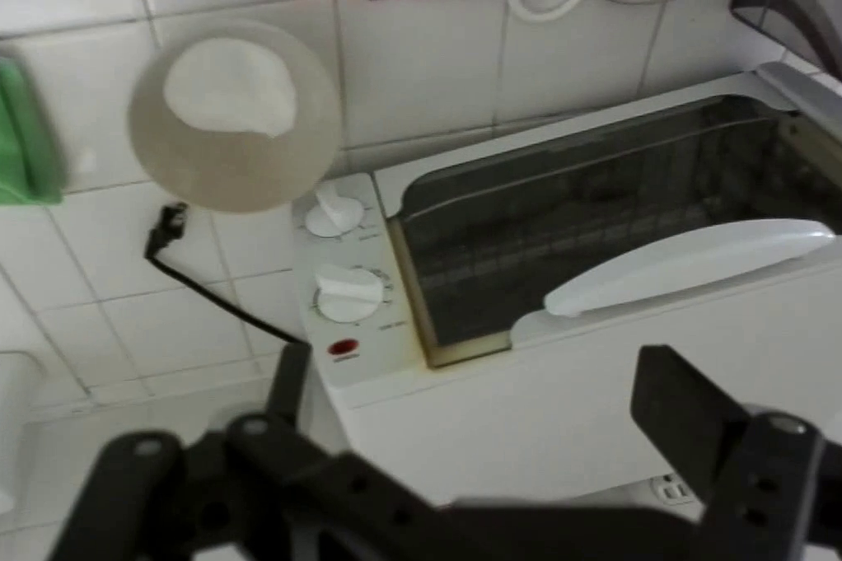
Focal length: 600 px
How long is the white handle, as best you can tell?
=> ~0.146 m
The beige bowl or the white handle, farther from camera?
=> the beige bowl
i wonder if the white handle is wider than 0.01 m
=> yes
